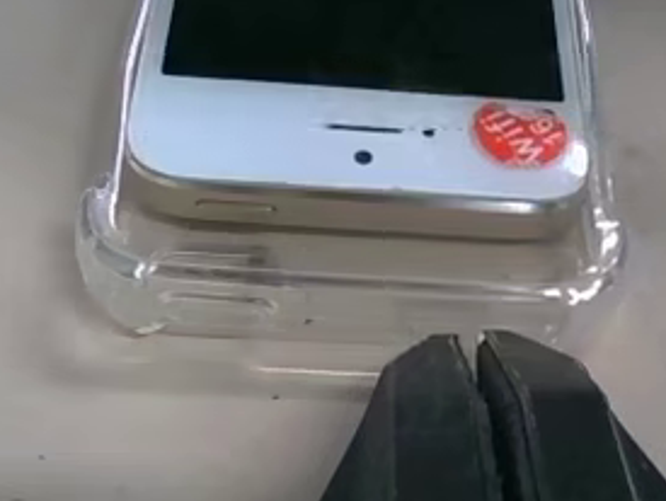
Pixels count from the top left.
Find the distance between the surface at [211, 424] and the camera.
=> 0.104 m
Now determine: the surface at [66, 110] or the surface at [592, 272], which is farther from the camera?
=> the surface at [66, 110]
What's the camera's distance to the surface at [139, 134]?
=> 0.105 m
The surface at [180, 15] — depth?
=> 0.118 m
